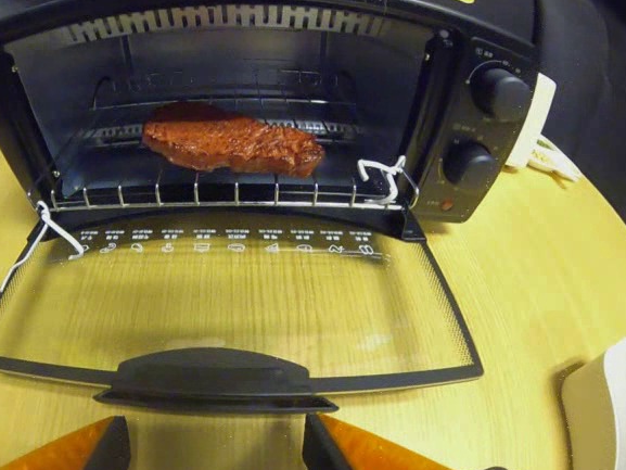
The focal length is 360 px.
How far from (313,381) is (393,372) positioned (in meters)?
0.05

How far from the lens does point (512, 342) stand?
8.24 inches

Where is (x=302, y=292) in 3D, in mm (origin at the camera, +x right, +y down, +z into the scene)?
(-6, 40, 214)

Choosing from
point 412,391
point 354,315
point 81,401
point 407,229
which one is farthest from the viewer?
point 407,229

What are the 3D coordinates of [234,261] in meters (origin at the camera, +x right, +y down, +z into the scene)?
(-0.050, 0.019, 0.226)

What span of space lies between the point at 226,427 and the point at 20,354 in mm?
130

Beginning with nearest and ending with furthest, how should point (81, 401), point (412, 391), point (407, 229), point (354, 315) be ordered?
point (81, 401)
point (412, 391)
point (354, 315)
point (407, 229)

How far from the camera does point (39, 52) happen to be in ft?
0.44

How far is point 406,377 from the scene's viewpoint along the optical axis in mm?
164

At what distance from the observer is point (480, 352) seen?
199 millimetres

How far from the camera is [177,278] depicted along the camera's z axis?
0.679 ft

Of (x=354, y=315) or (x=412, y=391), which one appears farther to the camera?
(x=354, y=315)

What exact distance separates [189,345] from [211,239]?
0.309 feet

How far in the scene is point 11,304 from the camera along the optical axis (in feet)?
0.54

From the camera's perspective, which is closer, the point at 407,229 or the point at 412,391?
the point at 412,391

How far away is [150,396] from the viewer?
0.12 m

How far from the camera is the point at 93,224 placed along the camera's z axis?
0.670 ft

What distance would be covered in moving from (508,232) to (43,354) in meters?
0.39

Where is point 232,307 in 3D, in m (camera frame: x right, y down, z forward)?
(-0.045, 0.048, 0.196)

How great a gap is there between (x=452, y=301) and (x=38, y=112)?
301 mm

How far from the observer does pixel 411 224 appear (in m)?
0.25

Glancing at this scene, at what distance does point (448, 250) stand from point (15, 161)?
31.6 centimetres

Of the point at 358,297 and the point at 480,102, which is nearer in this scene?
the point at 480,102
